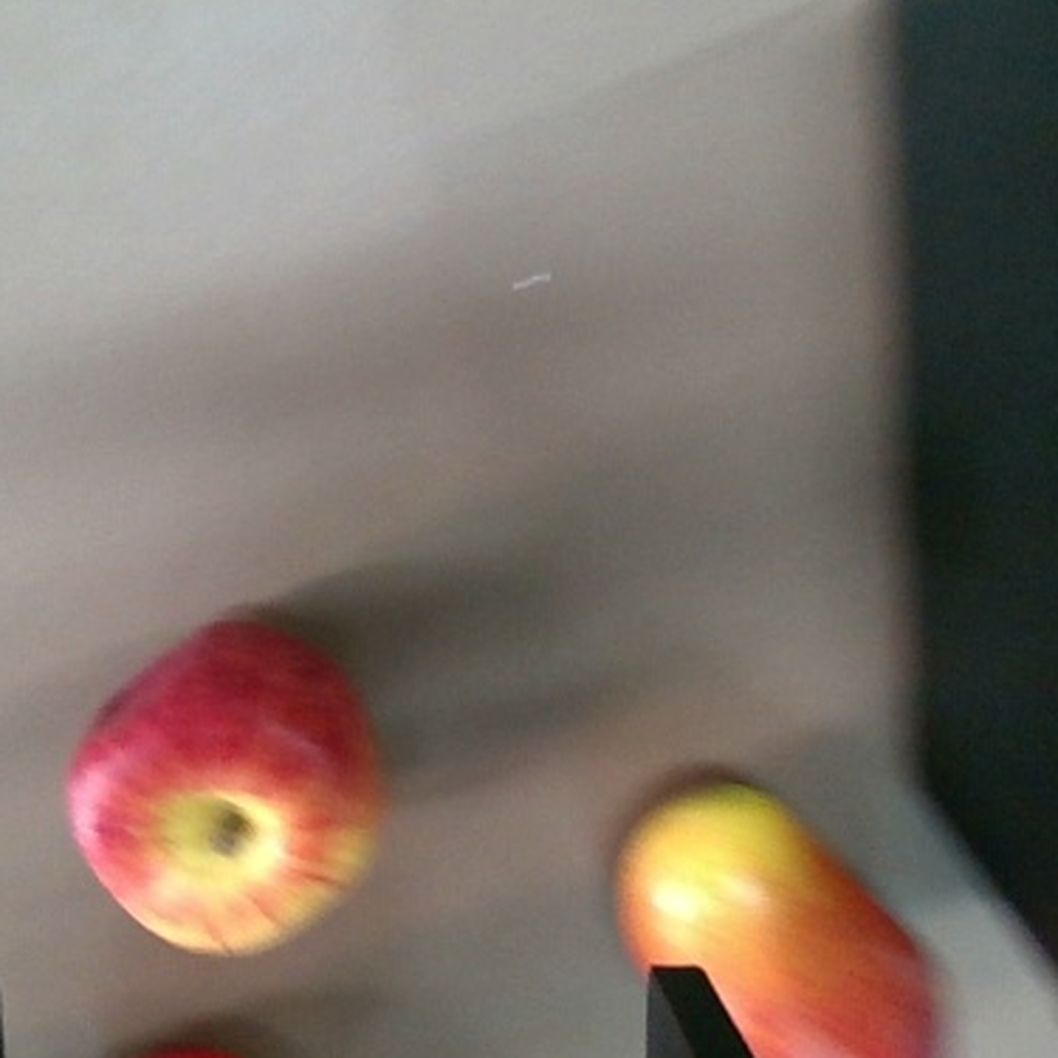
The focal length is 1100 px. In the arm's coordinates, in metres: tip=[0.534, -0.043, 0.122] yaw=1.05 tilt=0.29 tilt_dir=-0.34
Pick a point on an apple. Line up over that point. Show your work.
Apple: at (227, 794)
Going straight down, the gripper lands at: (332, 681)
Gap right in the image ≈ -0.023 m
Gap up in the image ≈ -0.010 m
Image right, in the arm's axes = (cos(yaw), sin(yaw)) = (cos(1.05), sin(1.05)) = (0.498, 0.867)
Image up, in the arm's axes = (-sin(yaw), cos(yaw)) = (-0.867, 0.498)
Move = gap right × image right + gap up × image up = -0.023 × (0.498, 0.867) + (-0.010) × (-0.867, 0.498) = (-0.003, -0.025) m
Target = tip + move = (0.534, -0.043) + (-0.003, -0.025) = (0.531, -0.068) m
Distance to move = √((-0.003)² + (-0.025)²) = 0.025 m
Lined up before the move (within 0.02 m)? 0.025 ≥ 0.02, so no
